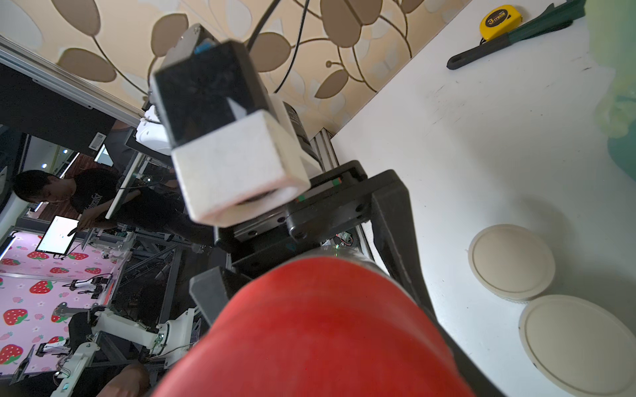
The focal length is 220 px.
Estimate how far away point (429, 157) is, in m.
0.447
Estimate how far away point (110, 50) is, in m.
0.511
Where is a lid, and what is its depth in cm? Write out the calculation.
Pixel: (511, 259)
Endpoints: (491, 290), (532, 233)
Span in the image = √((532 − 491)² + (290 − 233)²) = 70 px
Physical span ≈ 7.6 cm
Depth = focal length × physical span / span in the image = 220 × 7.6 / 70 = 23.9 cm
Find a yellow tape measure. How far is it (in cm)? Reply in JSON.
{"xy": [502, 20], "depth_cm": 41.7}
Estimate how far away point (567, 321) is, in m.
0.213
